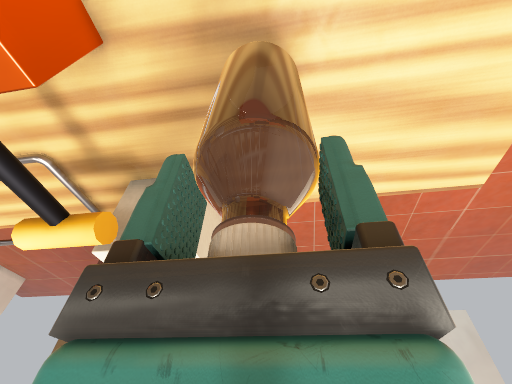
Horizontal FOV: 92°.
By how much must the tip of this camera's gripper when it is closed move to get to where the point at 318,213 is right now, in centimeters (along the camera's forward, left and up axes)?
(143.7, -39.7, -14.6)

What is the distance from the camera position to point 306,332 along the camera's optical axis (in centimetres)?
5.4

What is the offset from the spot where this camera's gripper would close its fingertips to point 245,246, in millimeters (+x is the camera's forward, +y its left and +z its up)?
(-51, 4, -27)

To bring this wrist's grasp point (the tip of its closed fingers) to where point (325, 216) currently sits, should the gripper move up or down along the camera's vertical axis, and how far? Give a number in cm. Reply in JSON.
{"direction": "down", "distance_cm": 2.1}

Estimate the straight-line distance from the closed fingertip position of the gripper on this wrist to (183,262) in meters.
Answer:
0.071

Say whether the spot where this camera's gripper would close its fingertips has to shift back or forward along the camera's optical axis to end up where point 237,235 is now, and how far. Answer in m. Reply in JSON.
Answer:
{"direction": "back", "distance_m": 0.047}

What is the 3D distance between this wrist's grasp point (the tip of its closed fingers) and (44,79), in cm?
16.5

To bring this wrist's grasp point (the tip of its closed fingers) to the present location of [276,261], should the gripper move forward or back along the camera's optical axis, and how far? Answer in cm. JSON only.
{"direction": "back", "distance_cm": 6.5}

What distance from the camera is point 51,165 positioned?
334mm

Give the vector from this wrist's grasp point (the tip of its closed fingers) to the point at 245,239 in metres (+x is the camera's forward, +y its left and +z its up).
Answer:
(-0.049, 0.004, -0.025)

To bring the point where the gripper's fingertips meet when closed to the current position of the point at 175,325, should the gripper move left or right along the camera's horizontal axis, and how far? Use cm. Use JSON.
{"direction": "left", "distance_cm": 1.9}

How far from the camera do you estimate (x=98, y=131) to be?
304 millimetres

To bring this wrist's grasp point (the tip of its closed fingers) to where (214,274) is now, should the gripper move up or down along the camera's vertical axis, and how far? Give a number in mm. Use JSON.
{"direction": "down", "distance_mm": 32}

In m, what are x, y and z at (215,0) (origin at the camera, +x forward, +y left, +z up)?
(0.208, 0.034, 0.162)

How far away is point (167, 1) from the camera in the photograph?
0.210 meters

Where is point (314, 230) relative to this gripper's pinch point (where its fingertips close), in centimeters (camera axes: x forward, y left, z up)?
(157.1, -40.3, -27.5)

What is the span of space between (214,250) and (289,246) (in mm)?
26

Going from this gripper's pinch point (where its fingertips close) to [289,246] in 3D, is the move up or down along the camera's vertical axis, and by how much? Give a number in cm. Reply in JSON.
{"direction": "down", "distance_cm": 2.8}
